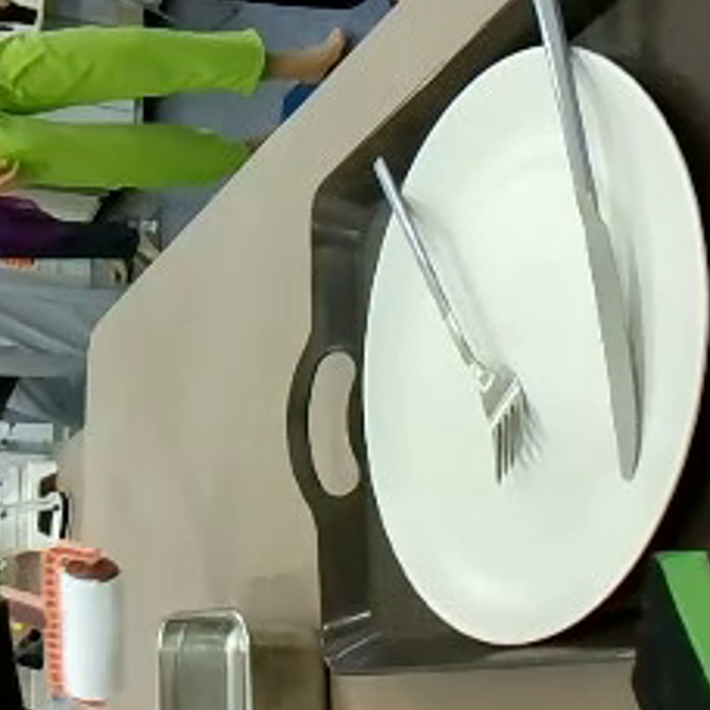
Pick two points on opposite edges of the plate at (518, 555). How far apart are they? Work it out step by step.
Real size ~ 25.1 cm
Edge pixels: (537, 51), (537, 639)
Apparent size = 639 - 51 = 588 px
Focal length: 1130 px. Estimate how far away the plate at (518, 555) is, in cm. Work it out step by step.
Depth = focal length * real size / apparent size = 1130 * 25.1 / 588 = 48.2 cm
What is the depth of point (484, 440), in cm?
50.6
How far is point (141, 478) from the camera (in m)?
1.059
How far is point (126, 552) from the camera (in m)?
1.087
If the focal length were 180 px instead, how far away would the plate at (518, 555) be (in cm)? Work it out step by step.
Depth = focal length * real size / apparent size = 180 * 25.1 / 588 = 7.7 cm
